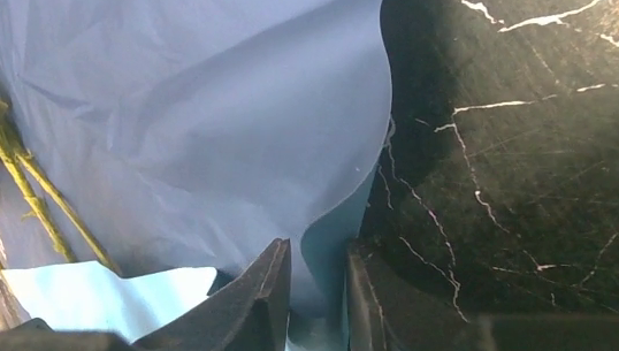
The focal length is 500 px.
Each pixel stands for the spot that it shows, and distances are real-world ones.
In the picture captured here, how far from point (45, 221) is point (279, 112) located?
29.3 cm

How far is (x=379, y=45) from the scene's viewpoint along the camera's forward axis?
4.93 inches

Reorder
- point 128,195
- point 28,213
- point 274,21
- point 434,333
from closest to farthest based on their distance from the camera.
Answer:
point 434,333 → point 274,21 → point 128,195 → point 28,213

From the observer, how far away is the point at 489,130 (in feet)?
0.367

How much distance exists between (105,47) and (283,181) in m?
0.126

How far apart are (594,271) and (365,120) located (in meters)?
0.067

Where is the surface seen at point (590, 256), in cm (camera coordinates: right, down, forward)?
(5.9, 1.7, 10.3)

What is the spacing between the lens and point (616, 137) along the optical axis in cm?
9.3

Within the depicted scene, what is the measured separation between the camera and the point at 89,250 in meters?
0.334

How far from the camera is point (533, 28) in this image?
0.327ft

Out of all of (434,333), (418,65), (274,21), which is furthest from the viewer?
(274,21)

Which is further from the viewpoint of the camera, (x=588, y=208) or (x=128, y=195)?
(x=128, y=195)

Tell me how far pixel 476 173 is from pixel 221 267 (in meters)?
0.133

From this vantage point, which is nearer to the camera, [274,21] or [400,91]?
[400,91]

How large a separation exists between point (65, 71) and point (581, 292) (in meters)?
0.273

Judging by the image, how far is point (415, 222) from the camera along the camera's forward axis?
0.134 meters

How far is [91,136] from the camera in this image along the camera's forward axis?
27.9cm

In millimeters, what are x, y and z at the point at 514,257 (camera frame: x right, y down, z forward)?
(48, 19, 115)

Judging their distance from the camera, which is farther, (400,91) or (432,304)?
(400,91)

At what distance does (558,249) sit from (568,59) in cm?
4.1

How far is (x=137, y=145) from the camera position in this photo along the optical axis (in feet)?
0.790

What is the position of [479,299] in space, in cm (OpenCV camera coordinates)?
(4.4, 3.2, 12.6)

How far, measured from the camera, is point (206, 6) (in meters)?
0.174
